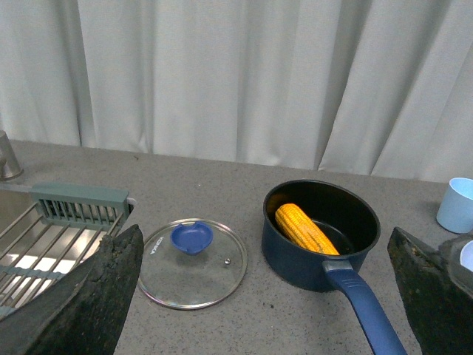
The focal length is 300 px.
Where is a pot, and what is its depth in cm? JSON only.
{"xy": [341, 214], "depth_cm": 50.5}
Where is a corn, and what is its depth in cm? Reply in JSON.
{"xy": [301, 231], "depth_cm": 43.9}
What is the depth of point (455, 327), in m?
0.072
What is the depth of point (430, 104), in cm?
58.5
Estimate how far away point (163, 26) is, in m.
0.566
